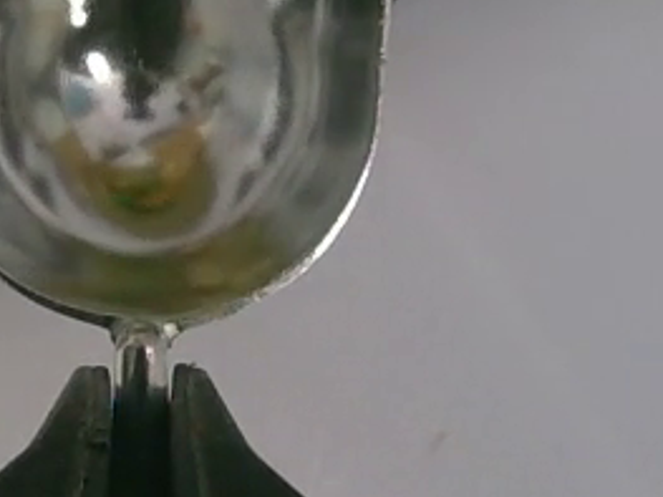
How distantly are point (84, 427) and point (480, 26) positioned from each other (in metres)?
0.393

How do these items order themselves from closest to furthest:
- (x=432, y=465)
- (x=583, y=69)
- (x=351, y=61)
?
(x=351, y=61)
(x=432, y=465)
(x=583, y=69)

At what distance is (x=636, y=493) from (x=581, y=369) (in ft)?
0.168

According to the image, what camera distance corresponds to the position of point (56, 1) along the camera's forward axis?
11.7 cm

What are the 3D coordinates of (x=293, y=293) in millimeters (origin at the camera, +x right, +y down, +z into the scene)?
(-17, 18, 405)

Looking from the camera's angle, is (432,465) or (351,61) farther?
(432,465)

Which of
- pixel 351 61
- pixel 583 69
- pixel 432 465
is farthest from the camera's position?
pixel 583 69

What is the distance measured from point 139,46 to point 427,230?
0.315 m

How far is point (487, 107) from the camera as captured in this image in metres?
0.452

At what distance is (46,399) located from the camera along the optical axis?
0.365 meters

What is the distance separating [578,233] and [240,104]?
342 mm

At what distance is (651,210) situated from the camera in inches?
18.01

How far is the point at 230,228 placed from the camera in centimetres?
12.5

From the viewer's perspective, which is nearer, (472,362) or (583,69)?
(472,362)

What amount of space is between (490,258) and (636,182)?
0.079 meters

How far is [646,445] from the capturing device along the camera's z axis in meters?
0.424

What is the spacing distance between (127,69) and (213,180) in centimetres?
1.7

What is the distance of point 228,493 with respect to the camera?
86mm

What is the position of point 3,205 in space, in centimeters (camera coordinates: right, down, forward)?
(-4.1, -0.5, 11.8)

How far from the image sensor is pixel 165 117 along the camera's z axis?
0.400ft

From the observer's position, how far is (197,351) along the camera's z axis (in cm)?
38.7

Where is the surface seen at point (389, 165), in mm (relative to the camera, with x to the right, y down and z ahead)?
(23, -36, 432)
